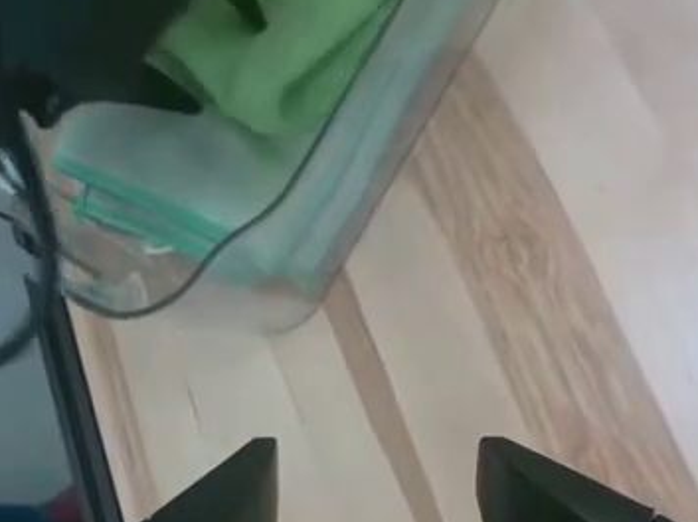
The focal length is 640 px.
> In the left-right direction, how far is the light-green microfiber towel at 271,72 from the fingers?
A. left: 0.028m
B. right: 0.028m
A.
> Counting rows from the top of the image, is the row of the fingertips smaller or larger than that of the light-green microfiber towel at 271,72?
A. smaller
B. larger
B.
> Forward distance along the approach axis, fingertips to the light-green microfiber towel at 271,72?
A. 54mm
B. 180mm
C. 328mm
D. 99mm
B.
